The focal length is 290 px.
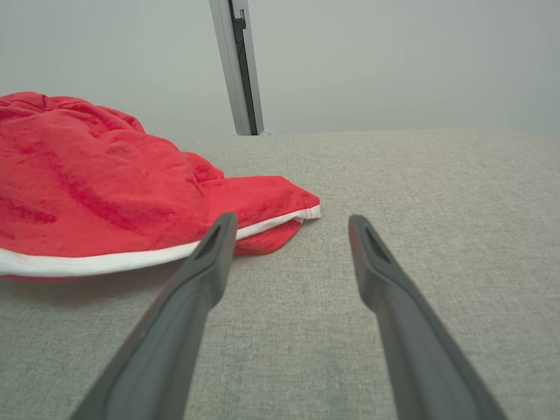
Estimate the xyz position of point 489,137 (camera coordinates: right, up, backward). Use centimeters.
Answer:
(26.5, 9.2, -34.0)

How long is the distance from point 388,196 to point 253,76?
0.51 m

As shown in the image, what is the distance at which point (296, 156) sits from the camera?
33.1 centimetres

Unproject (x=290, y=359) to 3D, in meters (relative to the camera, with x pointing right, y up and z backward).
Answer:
(0.005, -0.079, -0.151)

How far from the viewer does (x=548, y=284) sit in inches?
6.48

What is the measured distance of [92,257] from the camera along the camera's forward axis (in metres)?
0.17

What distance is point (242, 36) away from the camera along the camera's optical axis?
23.30 inches

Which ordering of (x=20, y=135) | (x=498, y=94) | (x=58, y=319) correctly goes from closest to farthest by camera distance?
(x=58, y=319) → (x=20, y=135) → (x=498, y=94)

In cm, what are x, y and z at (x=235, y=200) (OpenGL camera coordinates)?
(-3.1, 0.7, -20.5)

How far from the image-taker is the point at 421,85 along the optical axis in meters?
0.60

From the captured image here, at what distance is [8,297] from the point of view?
7.86 inches

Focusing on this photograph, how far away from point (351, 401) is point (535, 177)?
0.28 metres

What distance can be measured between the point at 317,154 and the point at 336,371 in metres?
0.24

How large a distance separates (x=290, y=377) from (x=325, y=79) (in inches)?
24.15

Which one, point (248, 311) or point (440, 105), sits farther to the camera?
point (440, 105)

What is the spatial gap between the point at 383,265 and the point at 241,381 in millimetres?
107

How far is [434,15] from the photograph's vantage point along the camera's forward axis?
526 millimetres

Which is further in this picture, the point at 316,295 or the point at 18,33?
the point at 18,33

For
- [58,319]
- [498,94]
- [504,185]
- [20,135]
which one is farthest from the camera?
[498,94]

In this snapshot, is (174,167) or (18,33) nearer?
(174,167)

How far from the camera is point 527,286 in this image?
0.17m

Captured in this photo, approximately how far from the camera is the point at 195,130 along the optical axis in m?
0.71

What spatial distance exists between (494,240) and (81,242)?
0.28 meters
